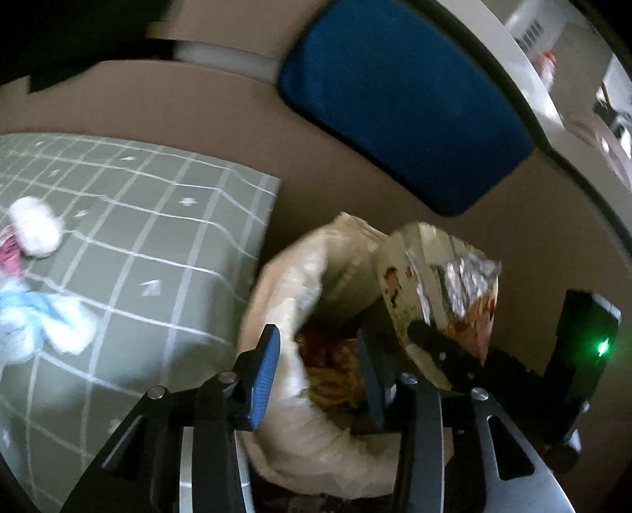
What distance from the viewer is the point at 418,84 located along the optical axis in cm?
21.1

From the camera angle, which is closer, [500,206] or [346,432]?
[346,432]

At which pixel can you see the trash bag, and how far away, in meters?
(276,300), 0.148 meters

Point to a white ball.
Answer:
(34, 226)

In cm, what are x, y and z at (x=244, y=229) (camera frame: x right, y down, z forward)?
(-6.8, -2.6, 22.8)

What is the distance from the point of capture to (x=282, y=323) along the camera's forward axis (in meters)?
0.144

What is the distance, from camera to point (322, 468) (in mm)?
100

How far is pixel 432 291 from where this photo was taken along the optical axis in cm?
15.8

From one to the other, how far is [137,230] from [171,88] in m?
0.176

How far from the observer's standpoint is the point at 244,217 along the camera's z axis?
23.5 centimetres

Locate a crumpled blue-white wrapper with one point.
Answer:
(34, 323)

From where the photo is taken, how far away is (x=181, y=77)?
0.187 metres

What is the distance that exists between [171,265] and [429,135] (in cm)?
31.8

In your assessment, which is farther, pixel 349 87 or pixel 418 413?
pixel 349 87

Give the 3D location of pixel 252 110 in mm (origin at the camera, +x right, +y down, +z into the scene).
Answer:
(-72, -167, 236)

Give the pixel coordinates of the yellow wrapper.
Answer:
(331, 371)

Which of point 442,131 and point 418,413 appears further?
point 442,131

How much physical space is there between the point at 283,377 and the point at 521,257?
1.317 ft

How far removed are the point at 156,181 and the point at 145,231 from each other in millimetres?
71

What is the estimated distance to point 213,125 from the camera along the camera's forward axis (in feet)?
0.789

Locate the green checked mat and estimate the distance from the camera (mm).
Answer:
(149,236), 163 mm

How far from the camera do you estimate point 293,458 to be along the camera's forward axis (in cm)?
10.4
